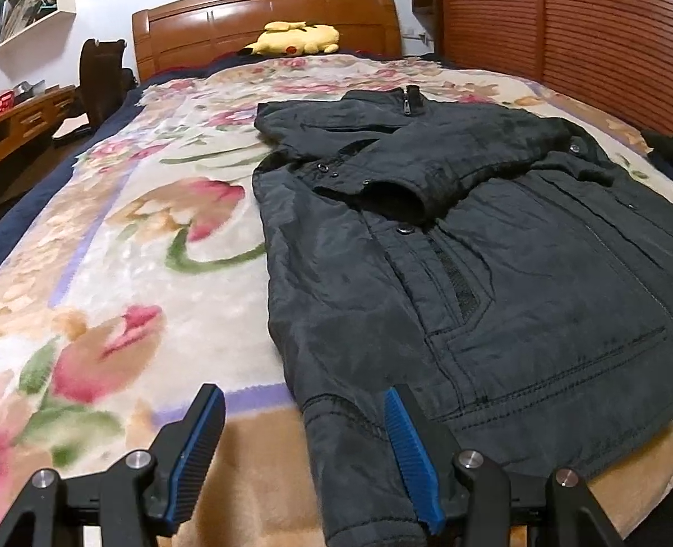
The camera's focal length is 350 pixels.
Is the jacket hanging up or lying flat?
Lying flat
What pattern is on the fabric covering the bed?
It has a pattern of large flowers with green leaves.
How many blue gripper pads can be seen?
There are two blue gripper pads.
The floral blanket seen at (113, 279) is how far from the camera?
It's roughly 23.3 centimetres from the lens.
